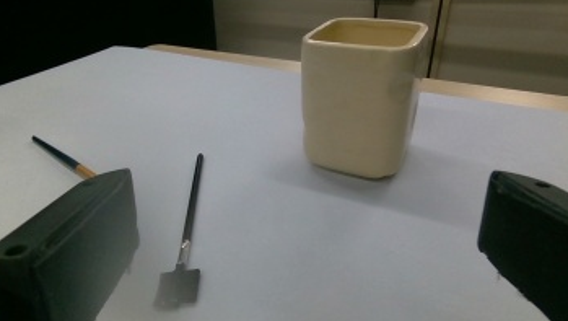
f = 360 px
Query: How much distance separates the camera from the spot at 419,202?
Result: 27 centimeters
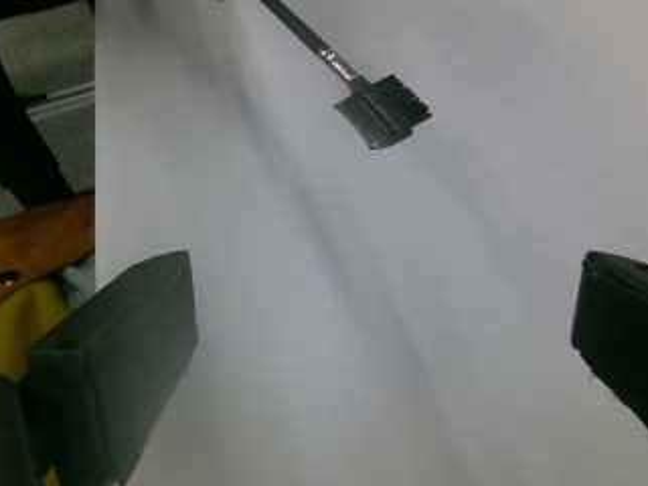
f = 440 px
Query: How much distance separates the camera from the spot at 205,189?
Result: 24 centimeters
